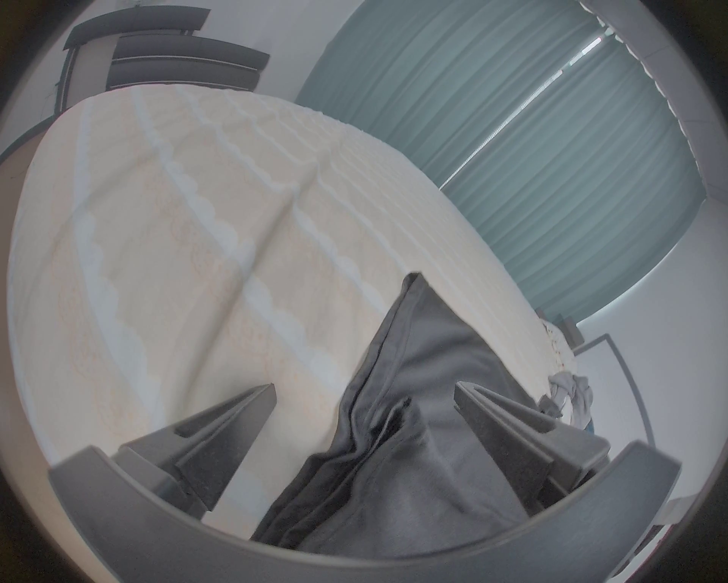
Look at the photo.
Euclidean distance the surface at [396, 163] to the surface at [441, 378]: 70.1 cm
the surface at [499, 254] farther than the surface at [396, 163] by: 70.6 cm
real distance the surface at [271, 337] to the surface at [465, 204]: 156.7 cm
distance from camera to the surface at [489, 282]: 47.6 cm
the surface at [465, 204] range from camera: 126.9 cm
the surface at [363, 369] z-depth: 11.9 cm
the surface at [441, 378] camera range: 15.2 cm
